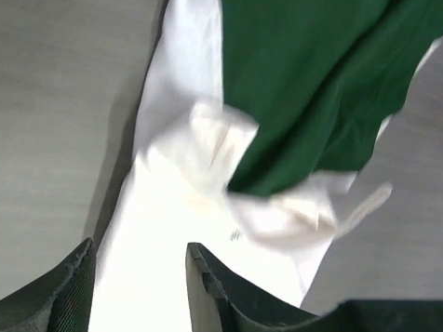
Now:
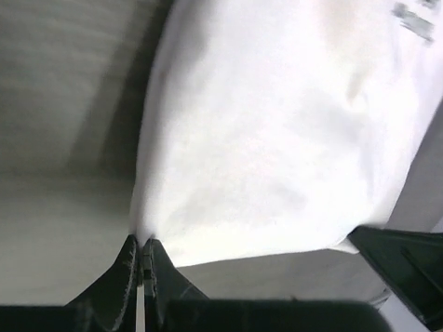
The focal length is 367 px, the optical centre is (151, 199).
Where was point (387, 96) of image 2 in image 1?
hidden
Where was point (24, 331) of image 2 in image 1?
on the gripper
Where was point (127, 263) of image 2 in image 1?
on the gripper
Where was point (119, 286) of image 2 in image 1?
on the gripper
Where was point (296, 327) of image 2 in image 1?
on the gripper
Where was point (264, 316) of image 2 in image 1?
on the gripper
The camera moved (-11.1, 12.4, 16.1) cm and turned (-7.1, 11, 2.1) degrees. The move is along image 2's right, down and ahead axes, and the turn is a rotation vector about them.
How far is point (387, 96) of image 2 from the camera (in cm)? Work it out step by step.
In image 1: hidden, so can't triangulate
Estimated depth: about 21.9 cm
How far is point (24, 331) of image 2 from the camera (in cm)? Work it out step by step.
In image 1: it moves with the camera, so can't triangulate
Estimated depth: about 3.2 cm
